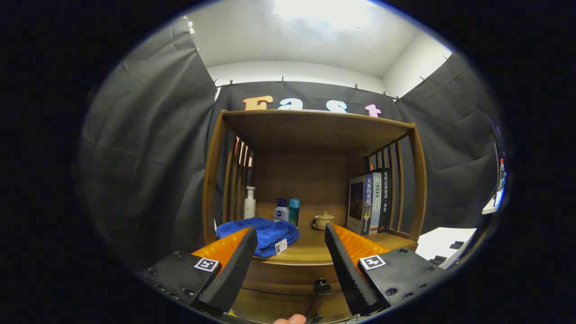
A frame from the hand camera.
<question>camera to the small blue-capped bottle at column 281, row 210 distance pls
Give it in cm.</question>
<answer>About 61.3 cm.</answer>
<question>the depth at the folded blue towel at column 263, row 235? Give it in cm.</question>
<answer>About 34.0 cm.</answer>
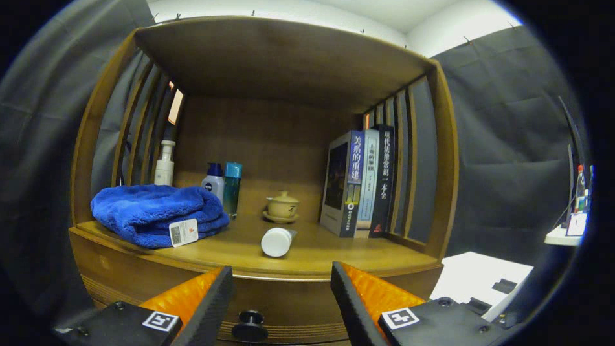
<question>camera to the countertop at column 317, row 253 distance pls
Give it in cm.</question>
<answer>About 29.6 cm.</answer>
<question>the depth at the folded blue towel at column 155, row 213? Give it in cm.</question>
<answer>About 19.9 cm.</answer>
